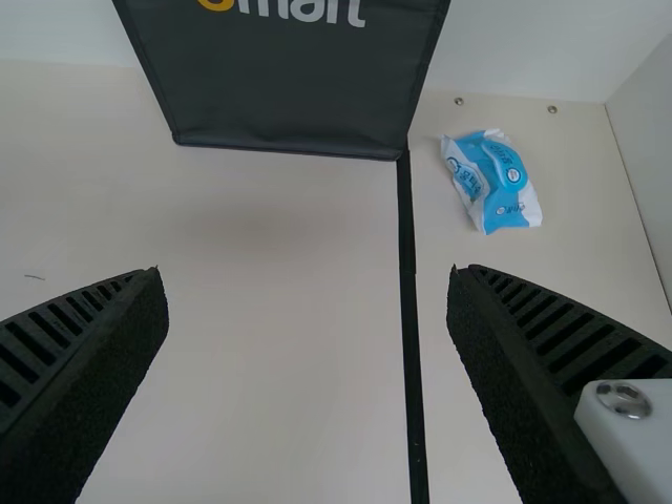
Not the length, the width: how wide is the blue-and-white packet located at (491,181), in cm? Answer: I'd say 8.2 cm.
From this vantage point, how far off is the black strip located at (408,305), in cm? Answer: The depth is 45.5 cm.
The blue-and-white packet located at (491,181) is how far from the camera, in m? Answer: Depth: 0.465 m.
